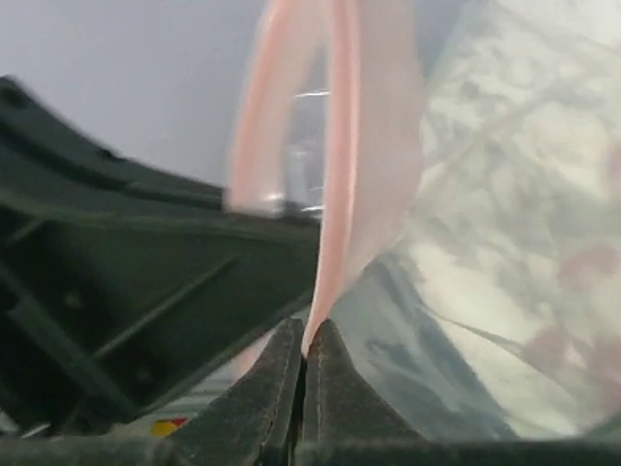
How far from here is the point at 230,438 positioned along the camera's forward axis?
7.8cm

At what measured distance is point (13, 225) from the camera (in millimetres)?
171

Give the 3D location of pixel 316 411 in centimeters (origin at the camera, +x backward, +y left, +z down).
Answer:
(-8.8, -0.1, 2.6)

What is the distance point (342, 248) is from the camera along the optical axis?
17.0 centimetres

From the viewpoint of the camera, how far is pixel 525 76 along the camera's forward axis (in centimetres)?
49.9

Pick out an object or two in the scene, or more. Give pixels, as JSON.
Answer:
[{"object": "zipper", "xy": [336, 103]}]

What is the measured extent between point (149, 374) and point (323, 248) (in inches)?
2.63

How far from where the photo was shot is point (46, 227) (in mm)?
173

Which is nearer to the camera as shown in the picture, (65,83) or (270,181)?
(270,181)

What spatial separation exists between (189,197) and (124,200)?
18mm

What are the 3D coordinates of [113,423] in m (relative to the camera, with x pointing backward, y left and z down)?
(-0.189, 0.060, 0.058)

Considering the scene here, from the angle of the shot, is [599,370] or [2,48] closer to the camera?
[599,370]

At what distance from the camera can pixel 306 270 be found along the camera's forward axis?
6.87 inches

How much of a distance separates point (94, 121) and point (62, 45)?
71 mm

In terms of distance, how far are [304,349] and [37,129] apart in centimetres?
11.7

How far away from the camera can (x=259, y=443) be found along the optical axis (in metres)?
0.075

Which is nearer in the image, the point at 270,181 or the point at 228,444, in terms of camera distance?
the point at 228,444

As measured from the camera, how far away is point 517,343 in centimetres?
48.4
